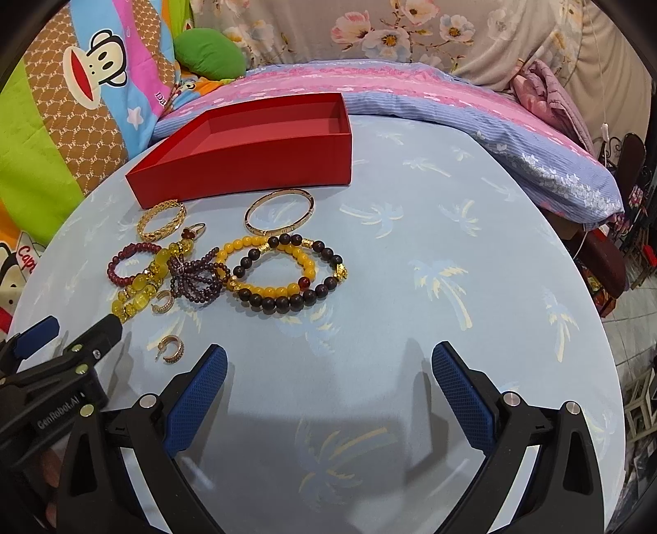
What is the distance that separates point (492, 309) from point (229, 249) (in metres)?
0.18

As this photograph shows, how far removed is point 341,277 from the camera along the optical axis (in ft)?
0.51

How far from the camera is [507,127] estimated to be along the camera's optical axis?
347mm

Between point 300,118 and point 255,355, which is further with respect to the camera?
point 300,118

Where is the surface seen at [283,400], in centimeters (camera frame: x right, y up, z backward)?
(-2.3, -6.1, -11.2)

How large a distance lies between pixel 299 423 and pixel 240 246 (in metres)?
0.13

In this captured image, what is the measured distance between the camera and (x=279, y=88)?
483 millimetres

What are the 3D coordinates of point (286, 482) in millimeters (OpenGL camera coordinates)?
(-20, -93, -86)

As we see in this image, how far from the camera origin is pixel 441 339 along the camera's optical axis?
129 millimetres

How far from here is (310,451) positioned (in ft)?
0.32

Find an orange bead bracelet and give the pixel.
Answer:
(267,263)

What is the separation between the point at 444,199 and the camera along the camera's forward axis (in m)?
0.21

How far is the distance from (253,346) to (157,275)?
0.10 meters

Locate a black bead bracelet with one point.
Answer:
(296,302)

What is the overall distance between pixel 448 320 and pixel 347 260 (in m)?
0.07

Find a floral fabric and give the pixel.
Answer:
(410,32)

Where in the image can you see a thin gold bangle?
[279,216]

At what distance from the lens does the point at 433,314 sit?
139 millimetres

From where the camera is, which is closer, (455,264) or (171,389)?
(171,389)

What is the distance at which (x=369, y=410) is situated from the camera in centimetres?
10.8

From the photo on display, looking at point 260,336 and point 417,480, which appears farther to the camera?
point 260,336
